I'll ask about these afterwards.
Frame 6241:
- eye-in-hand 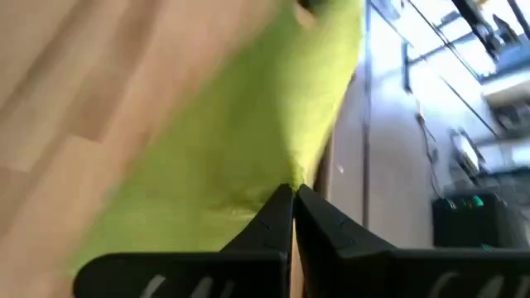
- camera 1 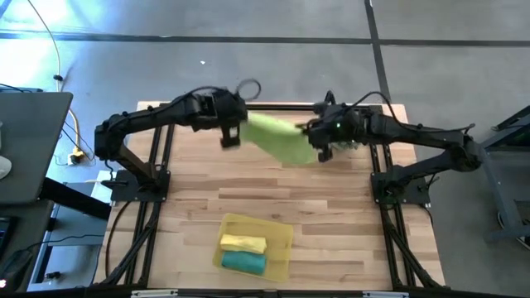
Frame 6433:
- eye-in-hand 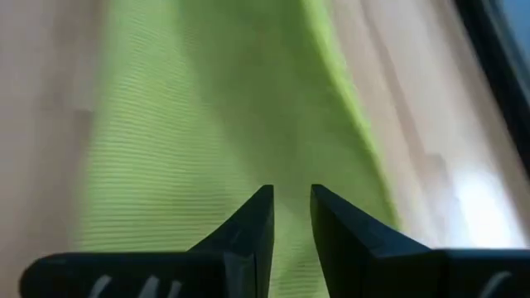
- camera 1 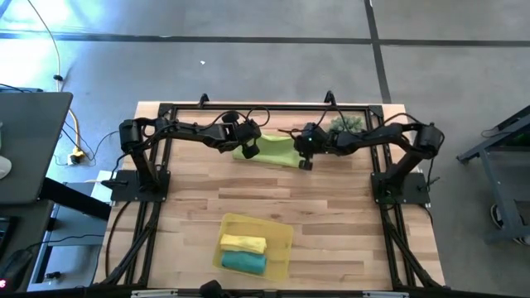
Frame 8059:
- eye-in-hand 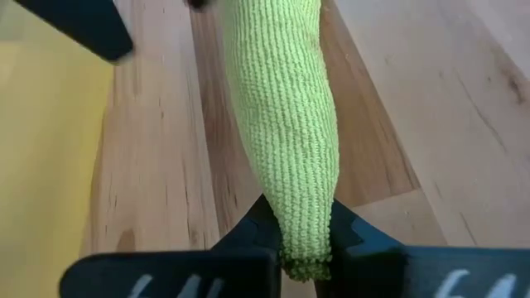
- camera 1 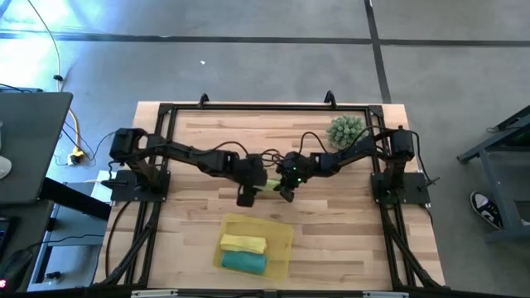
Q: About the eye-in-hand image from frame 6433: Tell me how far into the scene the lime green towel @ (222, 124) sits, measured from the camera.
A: Approximately 0.5 feet
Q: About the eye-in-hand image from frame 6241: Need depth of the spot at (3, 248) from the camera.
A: Approximately 0.8 feet
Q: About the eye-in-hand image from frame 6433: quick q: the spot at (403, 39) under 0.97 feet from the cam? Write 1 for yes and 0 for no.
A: 1
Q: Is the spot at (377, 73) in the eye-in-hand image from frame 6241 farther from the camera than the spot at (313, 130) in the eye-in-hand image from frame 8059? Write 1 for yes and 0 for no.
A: 1
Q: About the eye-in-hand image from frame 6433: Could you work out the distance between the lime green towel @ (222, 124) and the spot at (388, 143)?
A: Approximately 0.3 feet
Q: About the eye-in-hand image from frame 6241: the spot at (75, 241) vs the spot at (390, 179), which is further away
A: The spot at (390, 179)
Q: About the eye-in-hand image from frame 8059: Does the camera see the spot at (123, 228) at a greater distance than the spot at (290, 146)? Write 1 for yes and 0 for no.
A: 1
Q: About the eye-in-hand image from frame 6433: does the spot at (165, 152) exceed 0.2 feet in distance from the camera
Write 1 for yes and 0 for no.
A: 1
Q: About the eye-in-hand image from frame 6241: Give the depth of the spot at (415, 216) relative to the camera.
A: Approximately 7.8 feet
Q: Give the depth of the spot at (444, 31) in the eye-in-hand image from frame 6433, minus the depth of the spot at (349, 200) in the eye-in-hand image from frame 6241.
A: -5.6 feet
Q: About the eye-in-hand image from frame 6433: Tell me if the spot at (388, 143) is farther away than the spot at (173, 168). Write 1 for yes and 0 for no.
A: 1
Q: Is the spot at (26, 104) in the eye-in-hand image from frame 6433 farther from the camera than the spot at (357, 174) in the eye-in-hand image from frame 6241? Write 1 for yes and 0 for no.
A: 0
